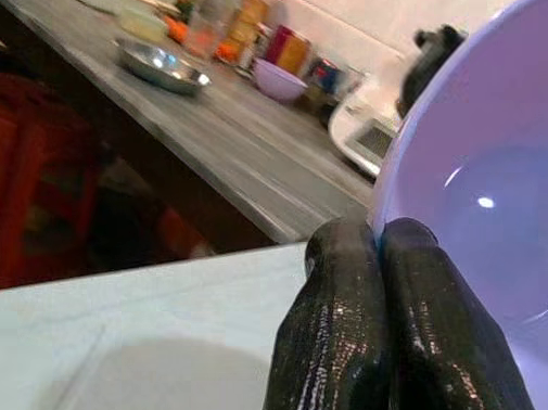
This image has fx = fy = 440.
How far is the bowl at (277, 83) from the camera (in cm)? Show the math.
Actual span ~ 12.1 cm
Opposite edges: (254, 70), (298, 95)
Span in the image = sqrt((298 - 254)**2 + (95 - 70)**2) = 51 px
Distance from the camera = focal length * actual span / span in the image = 440 * 12.1 / 51 = 104.4 cm
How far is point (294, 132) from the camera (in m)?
0.871
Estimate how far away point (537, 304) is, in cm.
15.3
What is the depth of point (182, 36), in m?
1.098
